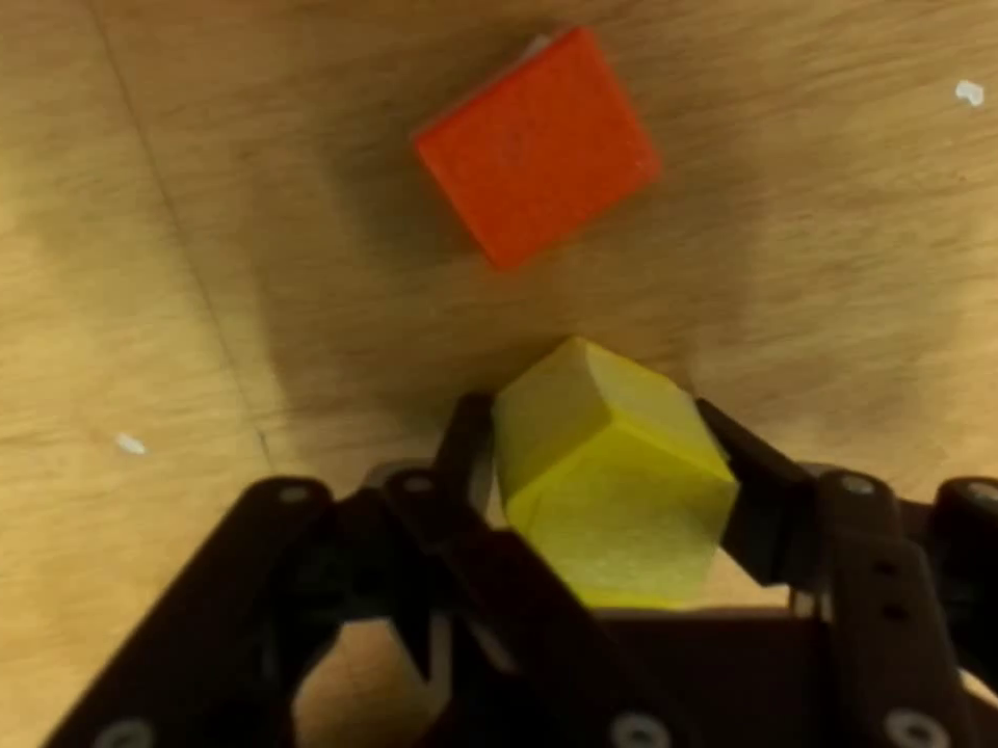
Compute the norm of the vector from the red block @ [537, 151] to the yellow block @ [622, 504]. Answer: 6.0 centimeters
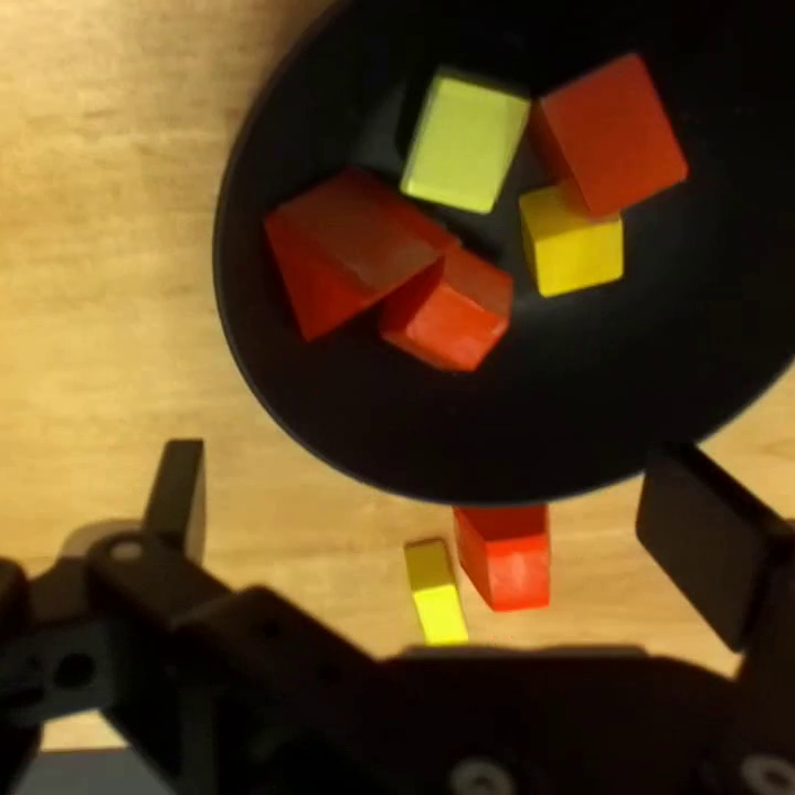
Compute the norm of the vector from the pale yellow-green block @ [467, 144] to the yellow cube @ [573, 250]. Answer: 5.1 centimeters
